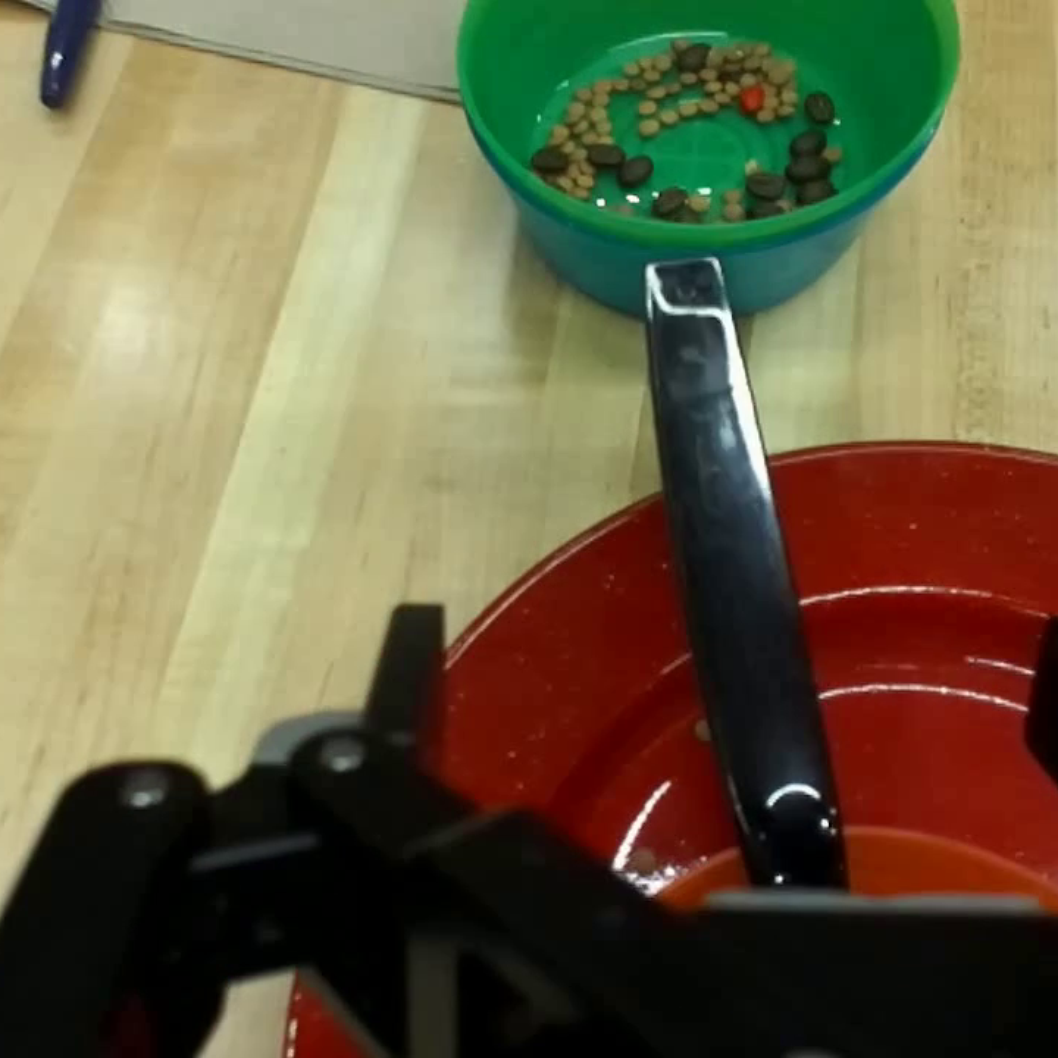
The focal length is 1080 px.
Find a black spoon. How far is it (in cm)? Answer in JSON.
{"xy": [732, 542], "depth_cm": 18.6}
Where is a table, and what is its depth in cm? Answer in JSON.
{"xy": [119, 443], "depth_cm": 29.7}
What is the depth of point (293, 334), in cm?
30.6
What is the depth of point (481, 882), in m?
0.09
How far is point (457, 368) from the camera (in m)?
0.30
